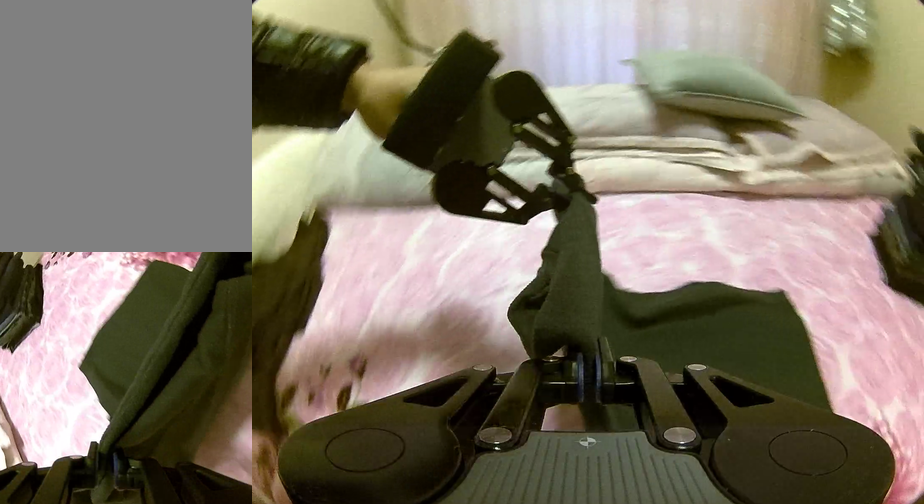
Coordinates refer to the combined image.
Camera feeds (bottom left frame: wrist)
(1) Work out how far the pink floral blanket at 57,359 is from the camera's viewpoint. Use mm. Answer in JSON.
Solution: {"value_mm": 530}
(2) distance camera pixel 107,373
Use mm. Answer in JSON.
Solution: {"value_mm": 402}
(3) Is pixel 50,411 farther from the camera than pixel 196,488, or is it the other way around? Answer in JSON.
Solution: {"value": "pixel 50,411"}
